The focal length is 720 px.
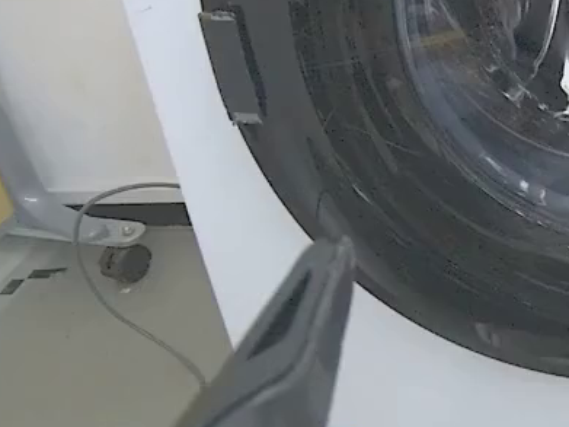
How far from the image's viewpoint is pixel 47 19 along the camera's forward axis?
106.8cm

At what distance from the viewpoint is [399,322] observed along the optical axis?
0.507m

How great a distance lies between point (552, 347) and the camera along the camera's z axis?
0.439m

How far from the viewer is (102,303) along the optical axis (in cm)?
108.3

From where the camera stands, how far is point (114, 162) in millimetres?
1175

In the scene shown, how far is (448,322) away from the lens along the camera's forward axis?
45.3cm

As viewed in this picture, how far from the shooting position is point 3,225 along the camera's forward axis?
3.786 ft

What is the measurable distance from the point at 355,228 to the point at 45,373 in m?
0.662

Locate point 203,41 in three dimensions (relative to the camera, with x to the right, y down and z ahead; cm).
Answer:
(-4.0, -8.7, 38.9)

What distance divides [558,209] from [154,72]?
0.257 meters

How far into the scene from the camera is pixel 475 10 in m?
0.409

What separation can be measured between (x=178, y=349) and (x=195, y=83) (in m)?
0.573

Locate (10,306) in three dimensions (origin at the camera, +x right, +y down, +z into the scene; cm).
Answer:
(-36.4, 13.0, 113.0)

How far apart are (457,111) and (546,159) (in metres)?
0.069

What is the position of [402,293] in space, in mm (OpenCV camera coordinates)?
(71, 51, 450)

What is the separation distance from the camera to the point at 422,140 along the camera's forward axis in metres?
0.429

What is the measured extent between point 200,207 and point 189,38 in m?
0.114
